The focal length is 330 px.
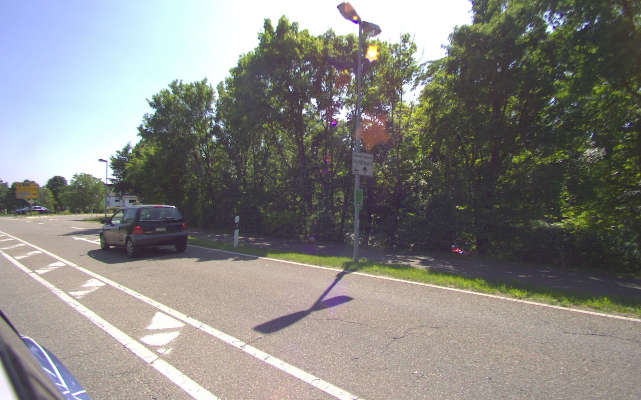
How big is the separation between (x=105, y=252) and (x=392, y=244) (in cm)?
1025

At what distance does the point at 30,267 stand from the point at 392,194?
12.1 m

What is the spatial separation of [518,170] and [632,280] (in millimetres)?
4813

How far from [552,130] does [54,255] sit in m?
14.3

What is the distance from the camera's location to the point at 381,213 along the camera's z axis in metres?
15.5

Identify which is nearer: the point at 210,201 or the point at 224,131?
the point at 224,131

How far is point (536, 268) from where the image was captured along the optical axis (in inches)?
358

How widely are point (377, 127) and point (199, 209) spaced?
1662 cm

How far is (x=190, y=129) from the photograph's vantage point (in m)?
25.8

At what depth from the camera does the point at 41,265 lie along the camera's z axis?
8080 mm

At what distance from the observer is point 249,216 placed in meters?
20.5

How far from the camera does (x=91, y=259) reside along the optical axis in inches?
351

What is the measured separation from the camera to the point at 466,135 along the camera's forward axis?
447 inches

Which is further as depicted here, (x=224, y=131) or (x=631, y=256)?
(x=224, y=131)

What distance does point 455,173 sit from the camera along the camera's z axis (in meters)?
11.8

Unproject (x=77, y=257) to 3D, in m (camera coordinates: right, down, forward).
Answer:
(-6.59, 1.57, 9.22)

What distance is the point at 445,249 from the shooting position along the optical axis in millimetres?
13185

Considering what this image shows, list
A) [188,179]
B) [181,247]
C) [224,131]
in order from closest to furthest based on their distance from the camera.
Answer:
[181,247]
[224,131]
[188,179]

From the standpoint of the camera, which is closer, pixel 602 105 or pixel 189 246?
pixel 189 246

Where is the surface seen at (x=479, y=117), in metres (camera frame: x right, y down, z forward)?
(4.85, -2.35, 9.86)

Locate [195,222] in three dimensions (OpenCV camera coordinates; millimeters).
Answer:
(-3191, 621, 8868)

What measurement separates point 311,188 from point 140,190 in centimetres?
3263

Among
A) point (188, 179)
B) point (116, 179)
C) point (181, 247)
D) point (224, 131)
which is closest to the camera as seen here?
point (181, 247)
